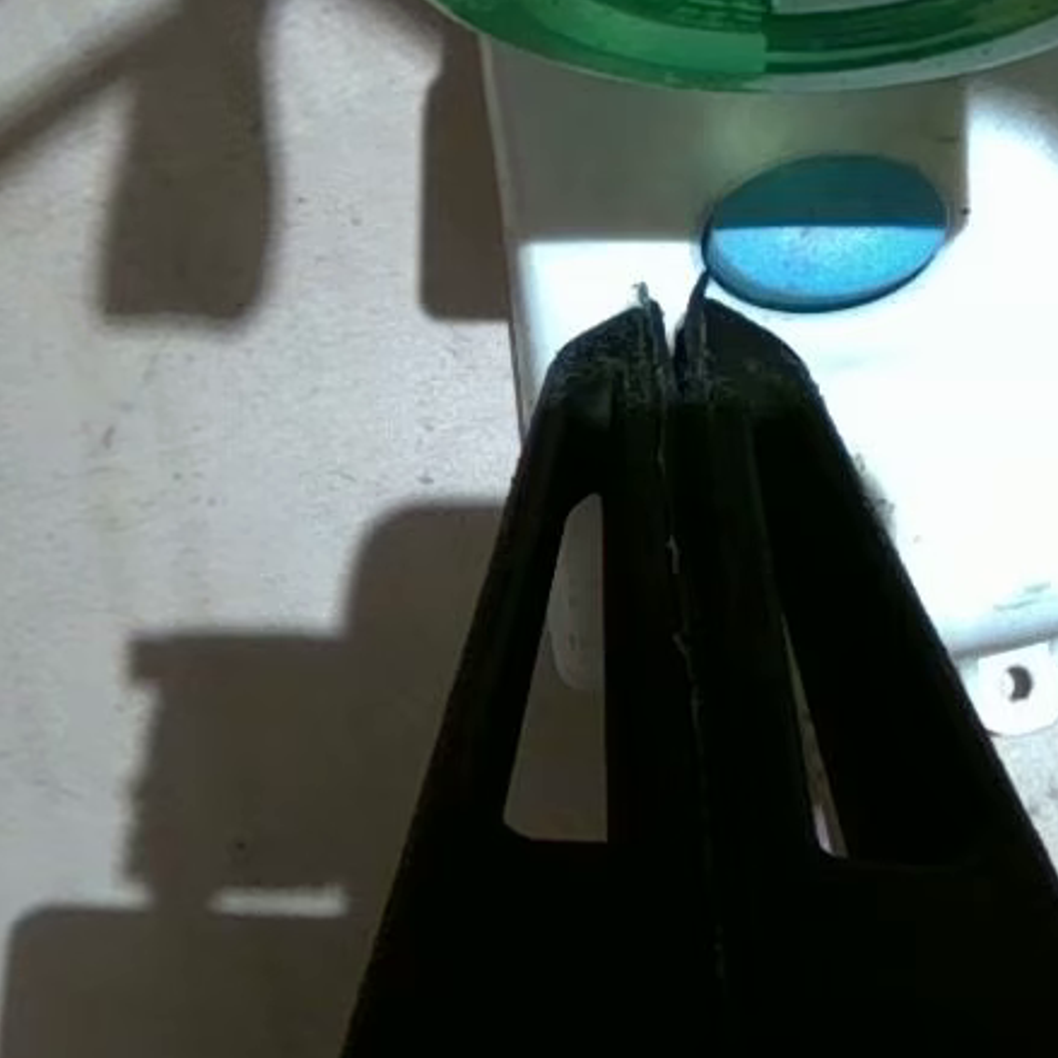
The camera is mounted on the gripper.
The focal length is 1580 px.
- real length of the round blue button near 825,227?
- 2.1 cm
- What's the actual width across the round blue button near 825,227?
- 1.3 cm
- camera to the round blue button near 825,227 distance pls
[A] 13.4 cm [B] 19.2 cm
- [A] 13.4 cm
